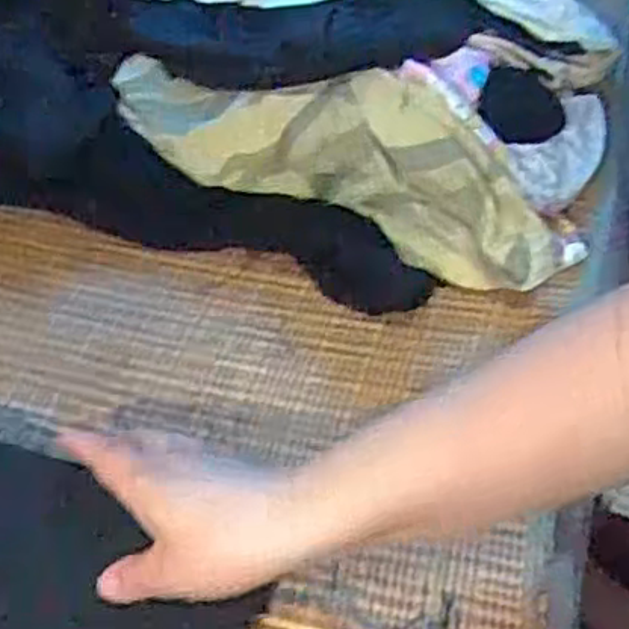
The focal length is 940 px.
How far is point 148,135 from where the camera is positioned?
24.01 inches

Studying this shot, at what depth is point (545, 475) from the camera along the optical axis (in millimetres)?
387

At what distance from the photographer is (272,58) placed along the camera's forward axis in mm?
646

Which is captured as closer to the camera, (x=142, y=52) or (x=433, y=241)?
(x=433, y=241)

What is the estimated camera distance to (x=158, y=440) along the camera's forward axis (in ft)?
1.502

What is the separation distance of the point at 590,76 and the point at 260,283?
0.264 metres

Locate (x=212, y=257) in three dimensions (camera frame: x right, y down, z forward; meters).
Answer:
(-0.065, -0.037, 0.595)

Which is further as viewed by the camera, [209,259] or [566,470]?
[209,259]

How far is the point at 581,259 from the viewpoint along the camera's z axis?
565 millimetres

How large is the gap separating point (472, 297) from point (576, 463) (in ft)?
0.605

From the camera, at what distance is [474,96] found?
56.3 cm

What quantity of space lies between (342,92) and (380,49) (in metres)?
0.123

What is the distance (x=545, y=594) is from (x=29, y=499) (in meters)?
0.258

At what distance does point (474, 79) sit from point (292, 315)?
181 mm

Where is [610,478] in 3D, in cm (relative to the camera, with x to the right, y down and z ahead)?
(12.0, 6.6, 39.2)

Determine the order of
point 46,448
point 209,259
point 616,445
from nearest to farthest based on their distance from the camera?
point 616,445 → point 46,448 → point 209,259

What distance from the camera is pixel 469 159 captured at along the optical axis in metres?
0.537

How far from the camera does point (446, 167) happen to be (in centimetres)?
54.4

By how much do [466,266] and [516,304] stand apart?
1.46 inches

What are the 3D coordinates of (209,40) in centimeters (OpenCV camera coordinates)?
(-7.4, -19.2, 64.4)

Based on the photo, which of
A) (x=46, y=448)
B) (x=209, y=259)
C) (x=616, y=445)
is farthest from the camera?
(x=209, y=259)

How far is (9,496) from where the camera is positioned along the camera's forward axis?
1.599 ft
